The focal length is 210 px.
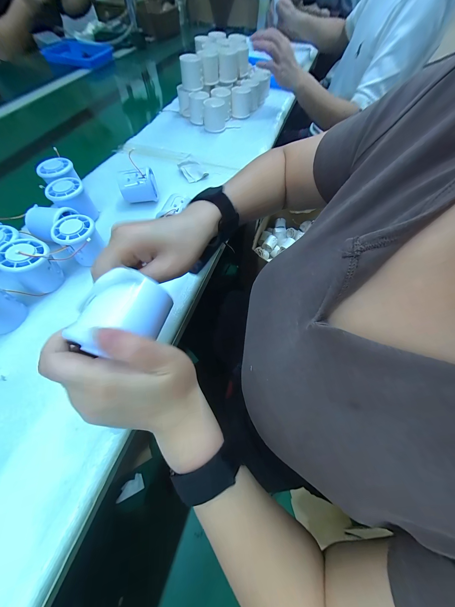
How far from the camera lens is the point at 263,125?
0.588 metres

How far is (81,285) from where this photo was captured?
0.314 metres

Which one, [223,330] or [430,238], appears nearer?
[430,238]

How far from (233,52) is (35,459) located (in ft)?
3.036

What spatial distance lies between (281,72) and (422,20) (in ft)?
1.039

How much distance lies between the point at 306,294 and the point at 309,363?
0.054 m

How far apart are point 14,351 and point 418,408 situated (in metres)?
0.396

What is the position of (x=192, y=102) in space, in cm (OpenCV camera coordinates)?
(-9.1, -51.5, 53.9)

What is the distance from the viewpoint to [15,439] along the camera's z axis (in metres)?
0.224

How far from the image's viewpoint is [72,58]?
30.36 inches

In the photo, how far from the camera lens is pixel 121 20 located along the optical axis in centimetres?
88.6

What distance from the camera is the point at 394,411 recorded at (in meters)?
0.104

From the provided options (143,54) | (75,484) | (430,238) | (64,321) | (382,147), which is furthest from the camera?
(143,54)

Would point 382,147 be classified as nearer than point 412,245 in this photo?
No

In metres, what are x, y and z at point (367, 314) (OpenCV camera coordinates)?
(0.087, 0.007, 0.131)

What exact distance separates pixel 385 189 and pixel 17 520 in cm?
41.0

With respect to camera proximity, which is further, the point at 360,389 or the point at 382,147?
the point at 382,147

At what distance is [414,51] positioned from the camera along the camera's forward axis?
1.674ft

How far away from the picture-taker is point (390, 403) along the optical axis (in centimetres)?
10.6

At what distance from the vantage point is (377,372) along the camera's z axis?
11.2 cm

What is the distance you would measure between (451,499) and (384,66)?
2.890 ft

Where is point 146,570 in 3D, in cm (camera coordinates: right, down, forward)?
(-26.7, 88.1, 69.2)

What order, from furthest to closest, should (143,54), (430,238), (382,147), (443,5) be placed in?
1. (143,54)
2. (443,5)
3. (382,147)
4. (430,238)
